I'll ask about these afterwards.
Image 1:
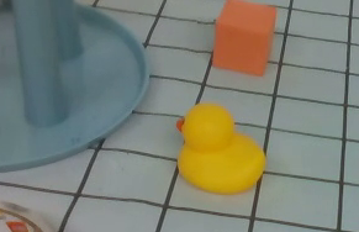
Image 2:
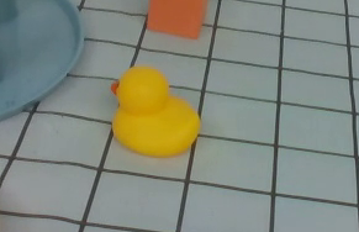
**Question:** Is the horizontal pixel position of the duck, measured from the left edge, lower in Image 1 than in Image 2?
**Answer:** No.

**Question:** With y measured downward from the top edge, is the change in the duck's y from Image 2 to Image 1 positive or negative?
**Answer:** Positive.

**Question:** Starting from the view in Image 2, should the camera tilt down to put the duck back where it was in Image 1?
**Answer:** No.

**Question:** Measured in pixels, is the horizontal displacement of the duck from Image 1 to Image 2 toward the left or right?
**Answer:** Left.

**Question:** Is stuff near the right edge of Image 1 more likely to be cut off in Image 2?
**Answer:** No.

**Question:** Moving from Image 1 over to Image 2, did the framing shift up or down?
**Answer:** Down.

